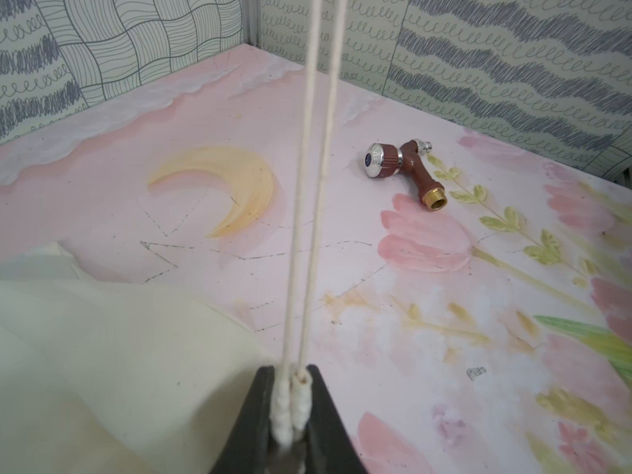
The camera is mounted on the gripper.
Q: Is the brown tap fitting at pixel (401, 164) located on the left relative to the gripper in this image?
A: Nope
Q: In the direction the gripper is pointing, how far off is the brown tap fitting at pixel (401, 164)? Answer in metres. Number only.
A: 0.269
